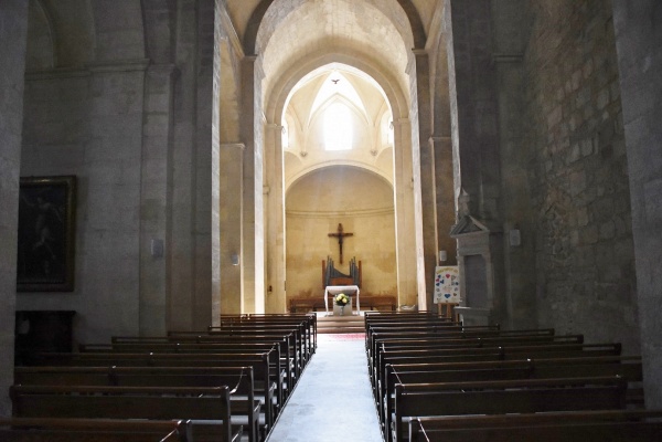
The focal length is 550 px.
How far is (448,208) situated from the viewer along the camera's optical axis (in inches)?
568

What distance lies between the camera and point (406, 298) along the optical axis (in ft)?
62.8

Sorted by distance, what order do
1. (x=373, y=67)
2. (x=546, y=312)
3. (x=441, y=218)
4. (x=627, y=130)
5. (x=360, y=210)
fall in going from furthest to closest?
(x=360, y=210) → (x=373, y=67) → (x=441, y=218) → (x=546, y=312) → (x=627, y=130)

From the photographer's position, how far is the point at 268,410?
548 cm

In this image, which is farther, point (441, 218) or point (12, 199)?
point (441, 218)

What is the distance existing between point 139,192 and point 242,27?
24.3 ft

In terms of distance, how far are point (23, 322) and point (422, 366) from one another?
742 cm

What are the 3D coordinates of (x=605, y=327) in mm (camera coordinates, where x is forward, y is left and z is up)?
(7121, -3570, -1386)

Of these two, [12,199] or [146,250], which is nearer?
[12,199]

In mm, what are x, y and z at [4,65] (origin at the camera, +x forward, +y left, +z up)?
(4547, 2711, 1289)

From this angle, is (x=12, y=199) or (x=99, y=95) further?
(x=99, y=95)

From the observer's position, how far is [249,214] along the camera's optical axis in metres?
15.5

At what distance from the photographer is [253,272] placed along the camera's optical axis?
15.4m

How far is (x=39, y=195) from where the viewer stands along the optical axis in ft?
31.5

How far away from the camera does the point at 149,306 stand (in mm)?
9688

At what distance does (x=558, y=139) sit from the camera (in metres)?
8.45

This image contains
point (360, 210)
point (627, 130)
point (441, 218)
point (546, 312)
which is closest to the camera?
point (627, 130)

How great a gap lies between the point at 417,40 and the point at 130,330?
10.8 meters

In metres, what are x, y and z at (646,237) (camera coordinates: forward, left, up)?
(4.25, -2.45, -0.12)

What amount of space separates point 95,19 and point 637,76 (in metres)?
9.13

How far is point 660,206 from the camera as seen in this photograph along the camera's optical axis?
4.06 m

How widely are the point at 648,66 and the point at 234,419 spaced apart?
482 centimetres

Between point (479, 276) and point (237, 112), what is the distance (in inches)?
334
